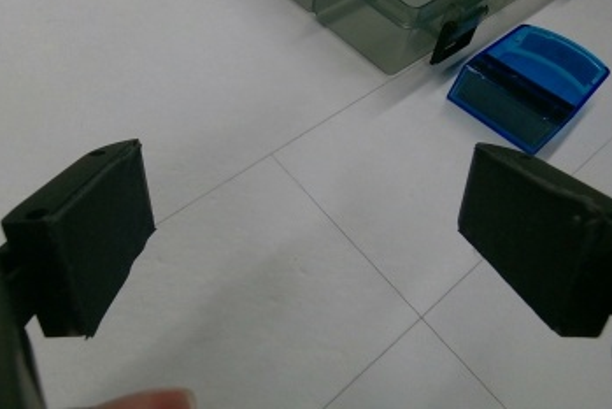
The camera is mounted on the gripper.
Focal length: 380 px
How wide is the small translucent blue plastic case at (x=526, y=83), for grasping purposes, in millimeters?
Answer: Somewhere near 49 millimeters.
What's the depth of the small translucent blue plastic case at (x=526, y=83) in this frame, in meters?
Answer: It's roughly 0.173 meters from the lens.
